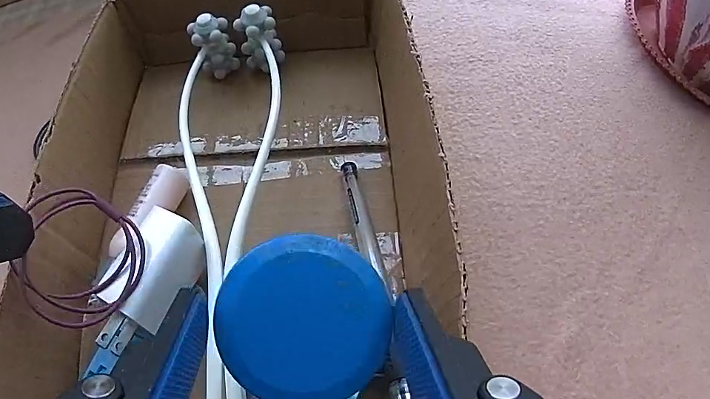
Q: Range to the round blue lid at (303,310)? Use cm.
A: Approx. 11.1 cm
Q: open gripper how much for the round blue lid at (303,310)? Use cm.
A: Approx. 4.5 cm
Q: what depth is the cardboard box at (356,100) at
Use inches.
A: Approx. 10.1 in
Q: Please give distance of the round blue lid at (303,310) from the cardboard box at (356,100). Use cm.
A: Approx. 16.8 cm
